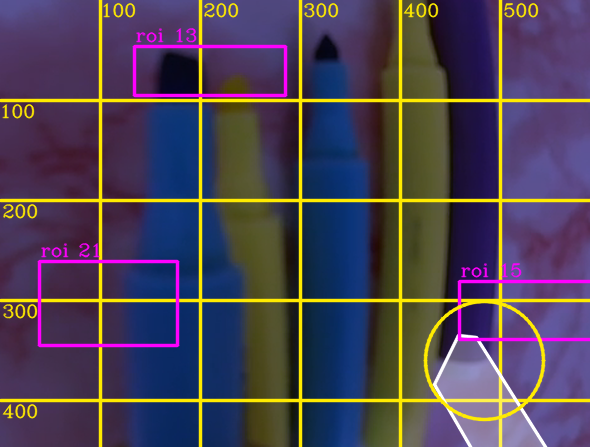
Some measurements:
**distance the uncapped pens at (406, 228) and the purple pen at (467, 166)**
around 2.4 centimetres

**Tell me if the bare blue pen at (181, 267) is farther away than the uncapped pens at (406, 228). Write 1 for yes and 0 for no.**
0

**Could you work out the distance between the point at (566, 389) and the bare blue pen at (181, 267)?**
around 18.9 centimetres

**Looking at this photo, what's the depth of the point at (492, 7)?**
around 13.8 centimetres

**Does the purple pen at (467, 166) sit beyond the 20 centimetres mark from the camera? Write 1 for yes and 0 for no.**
0

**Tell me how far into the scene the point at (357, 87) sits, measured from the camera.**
around 11.6 centimetres

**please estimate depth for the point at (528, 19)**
around 14.7 centimetres

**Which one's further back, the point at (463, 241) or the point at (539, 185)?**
the point at (539, 185)

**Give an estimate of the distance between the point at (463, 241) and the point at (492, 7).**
around 7.2 centimetres

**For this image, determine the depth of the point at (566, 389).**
around 18.1 centimetres

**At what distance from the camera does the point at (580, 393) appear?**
around 18.9 centimetres

